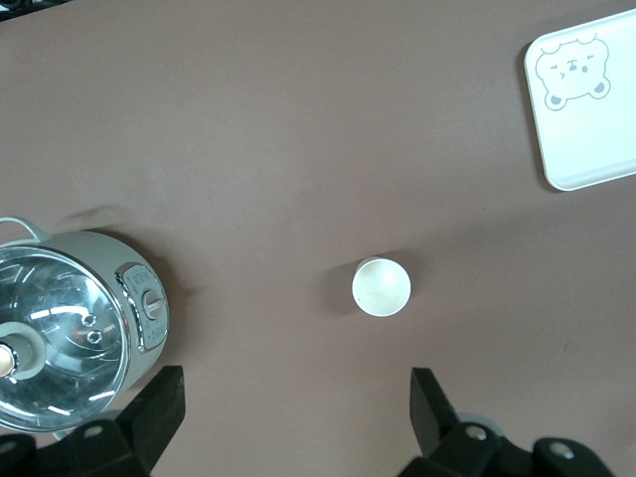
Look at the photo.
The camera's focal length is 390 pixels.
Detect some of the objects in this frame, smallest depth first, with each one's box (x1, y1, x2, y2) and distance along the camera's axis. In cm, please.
- electric cooking pot: [0, 217, 169, 432], 50.8 cm
- white cup: [352, 256, 411, 317], 52.2 cm
- white tray: [525, 10, 636, 191], 54.3 cm

